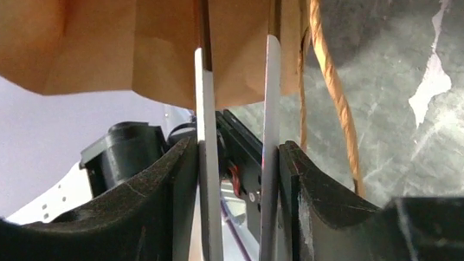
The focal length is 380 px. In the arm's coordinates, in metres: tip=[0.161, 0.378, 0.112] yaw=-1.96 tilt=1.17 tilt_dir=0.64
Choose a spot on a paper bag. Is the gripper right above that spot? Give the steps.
Paper bag: pixel (79, 28)
Spot straight below the gripper: (423, 106)
Error right in the picture ≈ -0.116 m
Error up in the picture ≈ 0.033 m
Picture right, in the arm's axes = (cos(yaw), sin(yaw)) = (cos(-1.96), sin(-1.96)) = (-0.379, -0.925)
Picture up, in the arm's axes = (-sin(yaw), cos(yaw)) = (0.925, -0.379)
Move = error right * picture right + error up * picture up = -0.116 * (-0.379, -0.925) + 0.033 * (0.925, -0.379) = (0.074, 0.095) m
Goal = tip + move = (0.161, 0.378) + (0.074, 0.095) = (0.235, 0.473) m
Length of the move = sqrt(0.074^2 + 0.095^2) = 0.120 m
Lined up (within 0.02 m)? 0.120 >= 0.02, so no
